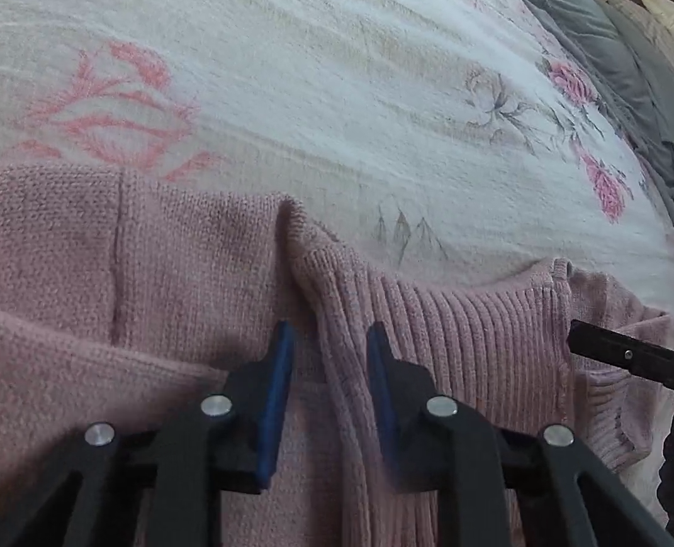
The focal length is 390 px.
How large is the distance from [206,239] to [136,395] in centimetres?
5.4

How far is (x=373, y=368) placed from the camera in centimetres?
10.1

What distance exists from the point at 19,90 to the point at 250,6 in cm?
12.6

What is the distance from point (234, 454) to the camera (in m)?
0.069

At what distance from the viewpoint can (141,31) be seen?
11.5cm

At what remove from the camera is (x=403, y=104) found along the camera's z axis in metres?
0.215

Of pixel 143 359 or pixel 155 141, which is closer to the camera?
pixel 143 359

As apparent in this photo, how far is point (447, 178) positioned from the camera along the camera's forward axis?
0.216 m

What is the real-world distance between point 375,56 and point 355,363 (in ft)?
0.606

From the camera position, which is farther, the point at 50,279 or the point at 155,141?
the point at 155,141

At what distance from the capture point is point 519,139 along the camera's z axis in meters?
0.268

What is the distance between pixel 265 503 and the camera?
10.2cm

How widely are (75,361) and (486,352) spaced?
16.1cm

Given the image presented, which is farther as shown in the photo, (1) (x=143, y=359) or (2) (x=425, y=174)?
(2) (x=425, y=174)

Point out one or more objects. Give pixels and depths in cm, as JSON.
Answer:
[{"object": "floral bedspread", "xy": [235, 36], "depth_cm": 14.7}, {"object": "pink sweater", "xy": [13, 305], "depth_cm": 6.9}]

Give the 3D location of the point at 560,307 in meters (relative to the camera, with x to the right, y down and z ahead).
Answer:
(0.135, 0.023, 0.206)

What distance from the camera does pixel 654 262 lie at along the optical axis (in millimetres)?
348

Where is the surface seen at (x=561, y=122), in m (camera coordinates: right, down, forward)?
(0.235, -0.152, 0.331)
